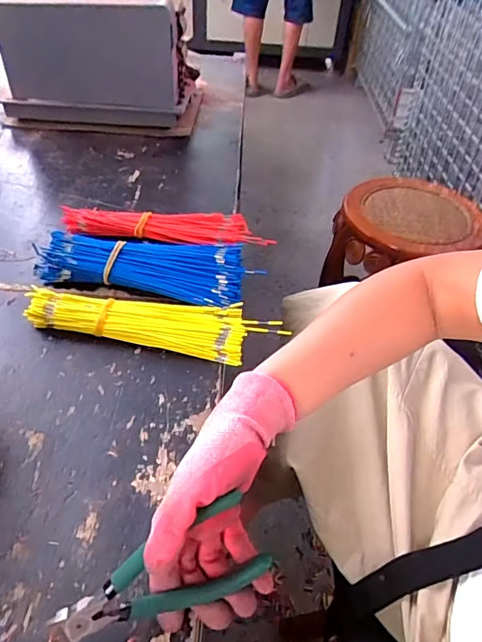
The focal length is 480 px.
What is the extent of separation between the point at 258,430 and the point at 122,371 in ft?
0.677

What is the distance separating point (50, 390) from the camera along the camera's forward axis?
475 mm

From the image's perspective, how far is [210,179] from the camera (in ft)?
2.537

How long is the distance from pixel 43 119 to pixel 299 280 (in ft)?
2.802

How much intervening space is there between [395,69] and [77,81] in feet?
4.670

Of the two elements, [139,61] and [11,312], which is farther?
[139,61]

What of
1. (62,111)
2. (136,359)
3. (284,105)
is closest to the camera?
(136,359)

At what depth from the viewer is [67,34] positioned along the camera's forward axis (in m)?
0.842

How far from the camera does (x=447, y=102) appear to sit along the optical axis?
1.267 m

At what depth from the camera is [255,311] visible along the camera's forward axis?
4.516 ft

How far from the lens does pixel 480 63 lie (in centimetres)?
111.0

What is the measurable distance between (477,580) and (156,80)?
96.3 centimetres

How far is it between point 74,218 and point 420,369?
0.479m

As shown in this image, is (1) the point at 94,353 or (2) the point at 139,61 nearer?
(1) the point at 94,353

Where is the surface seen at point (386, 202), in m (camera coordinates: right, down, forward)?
(0.328, -0.268, 1.074)

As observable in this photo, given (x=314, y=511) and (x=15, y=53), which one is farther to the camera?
(x=15, y=53)

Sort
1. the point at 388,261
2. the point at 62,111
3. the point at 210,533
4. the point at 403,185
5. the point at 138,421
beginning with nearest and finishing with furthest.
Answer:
the point at 210,533, the point at 138,421, the point at 62,111, the point at 388,261, the point at 403,185

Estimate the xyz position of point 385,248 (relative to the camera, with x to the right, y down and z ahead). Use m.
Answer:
(0.294, -0.147, 0.968)

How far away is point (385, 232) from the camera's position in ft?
3.272

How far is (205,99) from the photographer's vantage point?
0.986 meters

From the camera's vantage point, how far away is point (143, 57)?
88.3 cm

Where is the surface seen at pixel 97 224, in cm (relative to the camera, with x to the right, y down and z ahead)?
(-19.2, -13.0, 63.8)

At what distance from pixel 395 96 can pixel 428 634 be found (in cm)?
192.0
